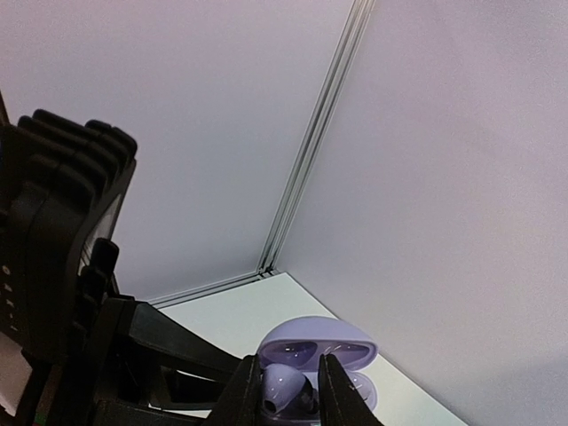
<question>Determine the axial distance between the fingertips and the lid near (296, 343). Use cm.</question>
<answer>About 1.3 cm, forward only.</answer>
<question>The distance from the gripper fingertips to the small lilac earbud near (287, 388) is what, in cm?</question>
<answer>Approximately 0.8 cm.</answer>
